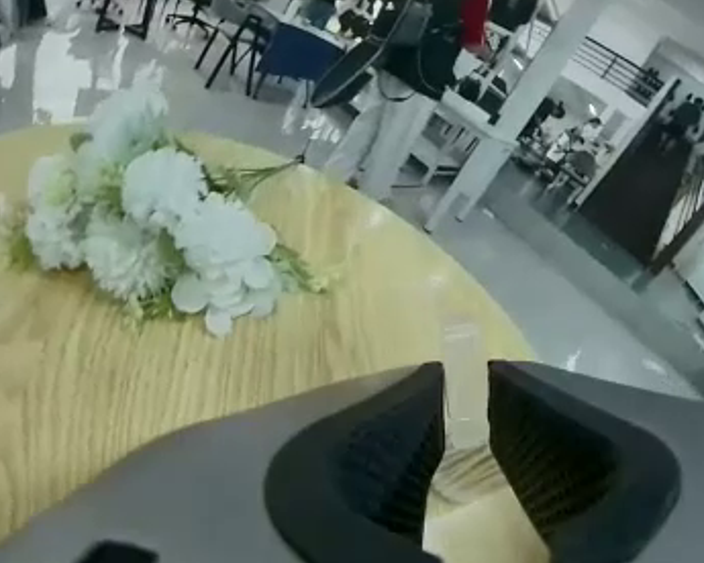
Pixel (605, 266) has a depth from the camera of 7.1 feet.
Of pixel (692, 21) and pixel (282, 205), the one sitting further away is pixel (692, 21).
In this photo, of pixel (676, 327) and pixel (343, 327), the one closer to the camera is pixel (343, 327).
